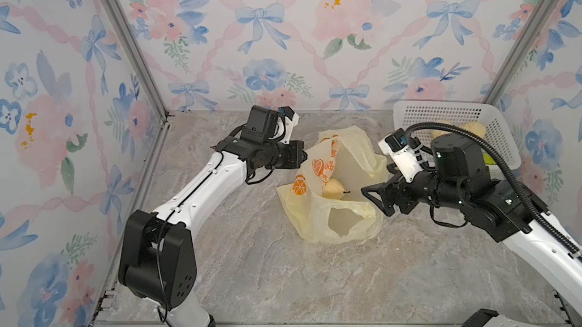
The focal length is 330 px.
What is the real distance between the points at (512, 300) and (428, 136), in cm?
54.3
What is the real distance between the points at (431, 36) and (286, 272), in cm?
82.1
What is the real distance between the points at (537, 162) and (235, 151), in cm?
89.9
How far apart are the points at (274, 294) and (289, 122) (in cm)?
43.3
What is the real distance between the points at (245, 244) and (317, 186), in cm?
25.6
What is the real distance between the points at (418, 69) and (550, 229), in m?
0.79
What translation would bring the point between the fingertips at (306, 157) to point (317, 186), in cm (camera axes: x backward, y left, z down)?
-3.0, -3.0, 8.0
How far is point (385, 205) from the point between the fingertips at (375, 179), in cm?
10.0
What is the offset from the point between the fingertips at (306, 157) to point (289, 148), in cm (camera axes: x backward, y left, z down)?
9.1, 4.1, -2.2
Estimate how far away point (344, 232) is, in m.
0.78
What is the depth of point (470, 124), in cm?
112.5
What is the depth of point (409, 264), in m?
0.89
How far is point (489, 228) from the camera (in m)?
0.48
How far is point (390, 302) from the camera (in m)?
0.83
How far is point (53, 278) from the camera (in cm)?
72.8
